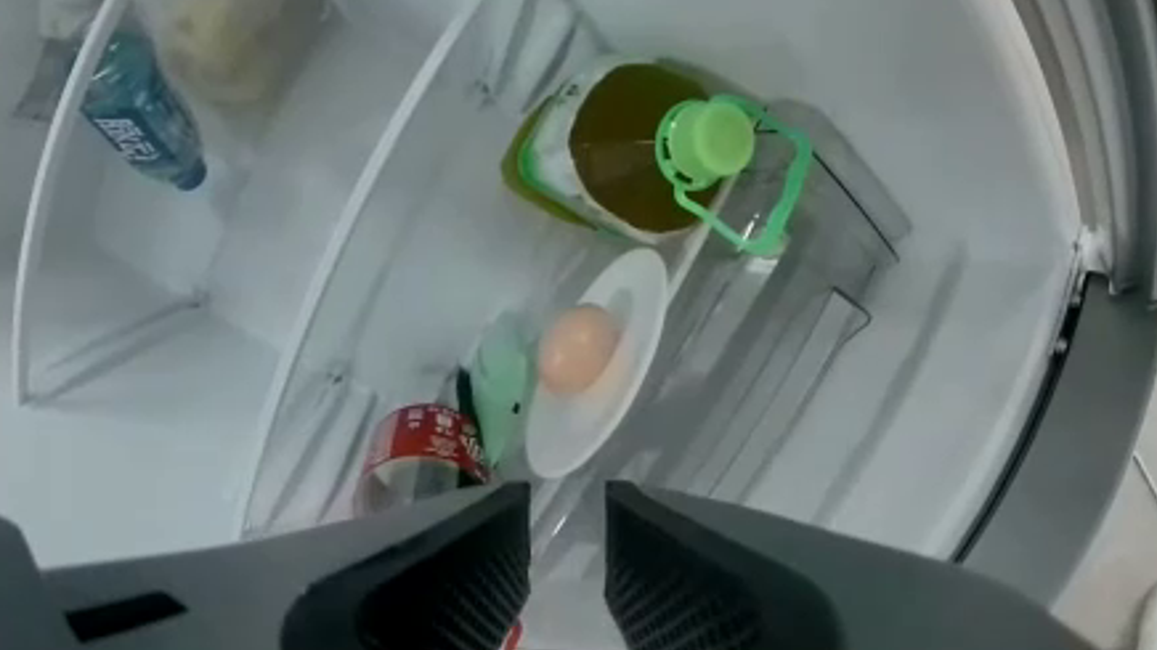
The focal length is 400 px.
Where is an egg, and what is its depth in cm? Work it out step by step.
Pixel: (579, 343)
Edge pixels: (547, 385), (607, 311)
Size in pixels = sqrt((607 - 547)**2 + (385 - 311)**2) = 95 px
Physical size ~ 5.7 cm
Distance from the camera = focal length * physical size / size in pixels = 400 * 5.7 / 95 = 24.0 cm
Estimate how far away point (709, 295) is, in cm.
20.6
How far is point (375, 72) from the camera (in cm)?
40.4
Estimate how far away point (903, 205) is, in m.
0.21
